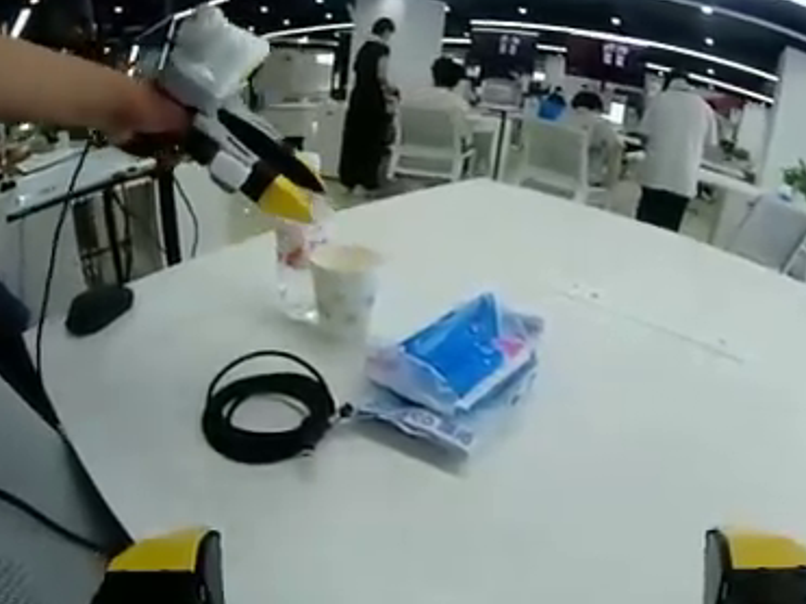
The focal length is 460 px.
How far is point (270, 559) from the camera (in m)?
0.239
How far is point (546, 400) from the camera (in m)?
0.414
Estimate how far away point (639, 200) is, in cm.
260.0
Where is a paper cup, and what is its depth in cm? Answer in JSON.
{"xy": [344, 270], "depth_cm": 41.5}
